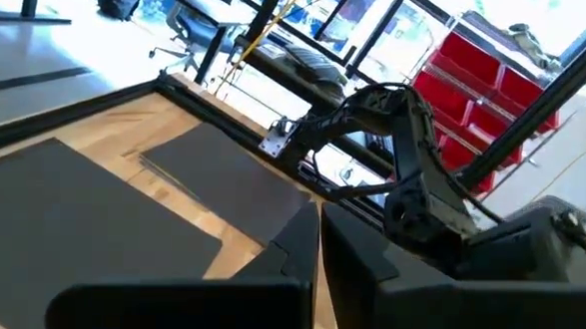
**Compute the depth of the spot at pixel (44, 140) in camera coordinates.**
18.3 inches

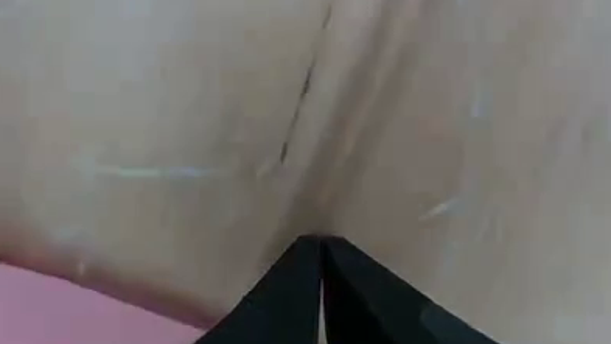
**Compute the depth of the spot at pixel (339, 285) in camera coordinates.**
3.3 inches

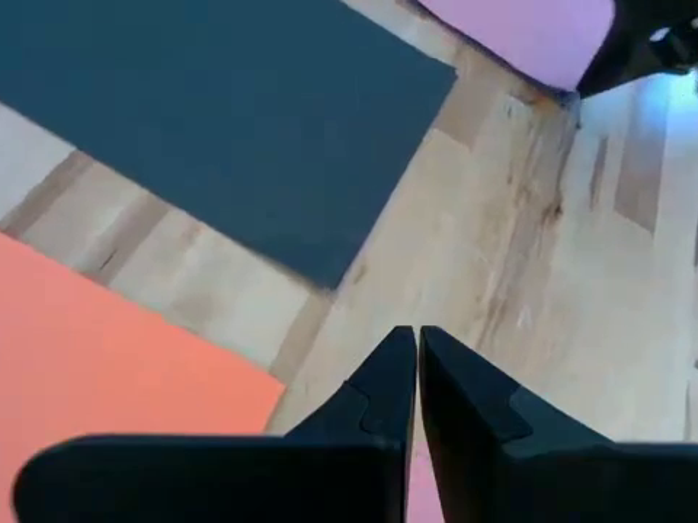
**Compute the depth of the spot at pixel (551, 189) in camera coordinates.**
14.7 inches

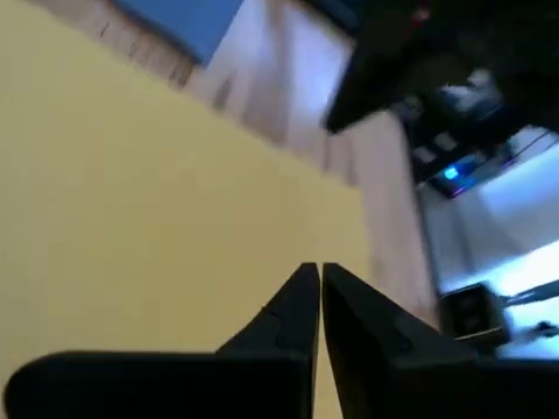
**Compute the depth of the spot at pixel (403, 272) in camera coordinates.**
15.0 inches

